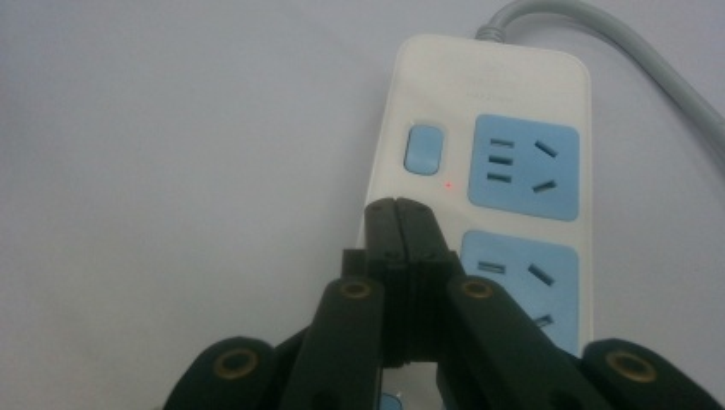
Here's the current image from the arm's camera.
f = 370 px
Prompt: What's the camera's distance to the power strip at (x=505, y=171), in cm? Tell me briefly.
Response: In this image, the depth of the power strip at (x=505, y=171) is roughly 12.0 centimetres.

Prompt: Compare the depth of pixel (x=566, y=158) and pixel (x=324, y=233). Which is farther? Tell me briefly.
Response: Between pixel (x=566, y=158) and pixel (x=324, y=233), the more distant from the lens is pixel (x=324, y=233).

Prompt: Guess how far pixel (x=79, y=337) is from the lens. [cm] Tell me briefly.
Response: From the viewpoint of this photo, pixel (x=79, y=337) is 13.5 centimetres away.

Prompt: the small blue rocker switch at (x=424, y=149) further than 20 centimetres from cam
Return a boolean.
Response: false

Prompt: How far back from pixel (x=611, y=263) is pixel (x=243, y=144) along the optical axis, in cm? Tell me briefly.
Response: Subtracting the depth of pixel (x=611, y=263) from that of pixel (x=243, y=144) gives 2.2 centimetres.

